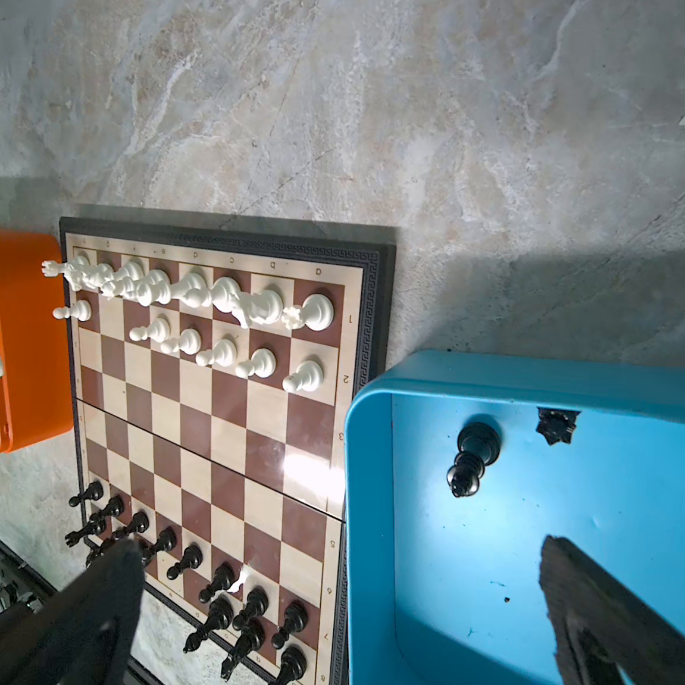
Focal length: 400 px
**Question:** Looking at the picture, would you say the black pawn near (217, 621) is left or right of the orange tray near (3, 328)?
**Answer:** right

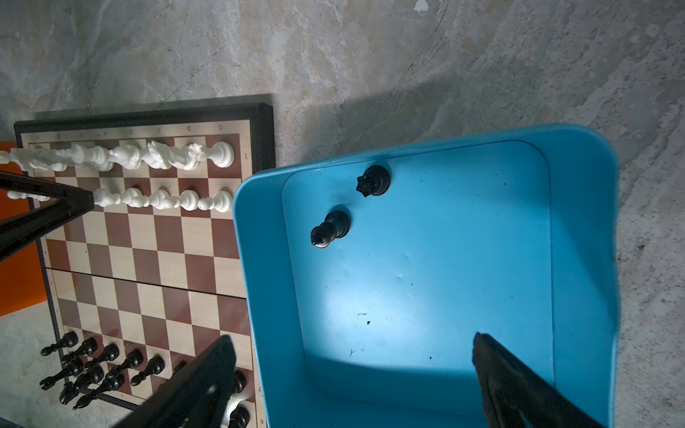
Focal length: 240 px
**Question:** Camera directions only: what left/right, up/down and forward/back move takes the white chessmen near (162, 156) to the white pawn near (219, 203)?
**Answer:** right: 34mm, down: 30mm and forward: 12mm

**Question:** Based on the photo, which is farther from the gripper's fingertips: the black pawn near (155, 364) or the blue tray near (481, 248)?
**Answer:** the black pawn

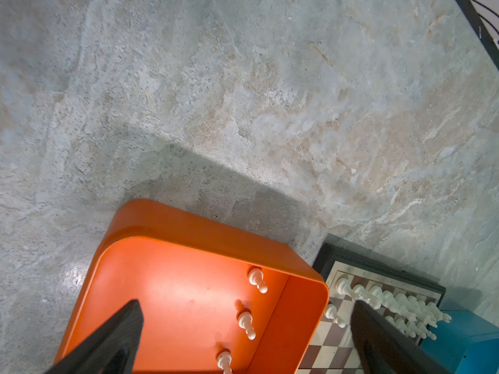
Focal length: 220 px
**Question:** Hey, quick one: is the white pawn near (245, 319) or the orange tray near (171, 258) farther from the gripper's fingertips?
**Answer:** the white pawn

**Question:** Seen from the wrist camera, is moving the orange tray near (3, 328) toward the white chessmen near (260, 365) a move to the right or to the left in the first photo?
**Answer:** right

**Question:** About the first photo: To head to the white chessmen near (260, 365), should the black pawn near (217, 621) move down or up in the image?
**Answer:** up

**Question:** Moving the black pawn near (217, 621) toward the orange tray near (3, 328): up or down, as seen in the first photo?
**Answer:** up

